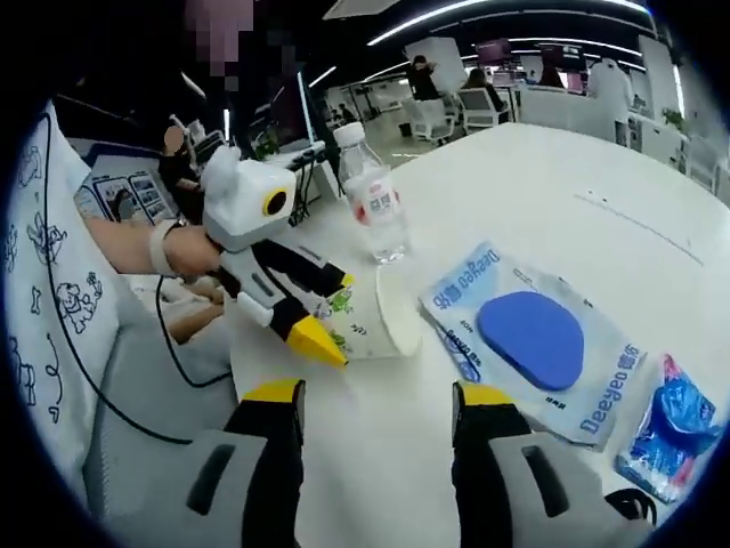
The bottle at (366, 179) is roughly 0.050 meters across.
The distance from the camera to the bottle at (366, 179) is 0.238 meters.
